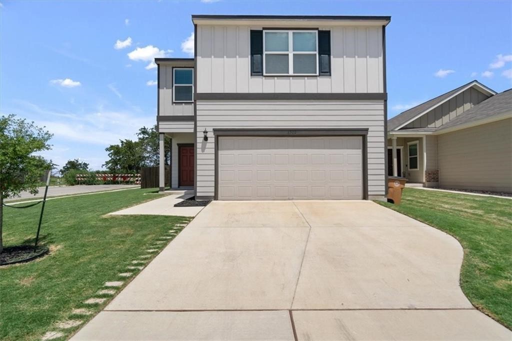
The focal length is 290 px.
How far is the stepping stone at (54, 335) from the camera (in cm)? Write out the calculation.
Opposite edges: (41, 339), (63, 333)
Actual size ≈ 20.6 cm
Apparent size = √((63 − 41)² + (339 − 333)²) = 23 px
Depth = focal length × actual size ÷ apparent size = 290 × 20.6 ÷ 23 = 259.7 cm
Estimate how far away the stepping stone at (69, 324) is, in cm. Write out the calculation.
Opposite edges: (56, 326), (82, 321)
Actual size ≈ 25.0 cm
Apparent size = √((82 − 56)² + (326 − 321)²) = 26 px
Depth = focal length × actual size ÷ apparent size = 290 × 25.0 ÷ 26 = 278.8 cm
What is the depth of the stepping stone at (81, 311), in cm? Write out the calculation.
Opposite edges: (71, 312), (93, 312)
Actual size ≈ 21.7 cm
Apparent size = 93 − 71 = 22 px
Depth = focal length × actual size ÷ apparent size = 290 × 21.7 ÷ 22 = 286.0 cm
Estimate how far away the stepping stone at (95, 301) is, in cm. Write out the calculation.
Opposite edges: (85, 300), (105, 300)
Actual size ≈ 21.6 cm
Apparent size = 105 − 85 = 20 px
Depth = focal length × actual size ÷ apparent size = 290 × 21.6 ÷ 20 = 313.2 cm
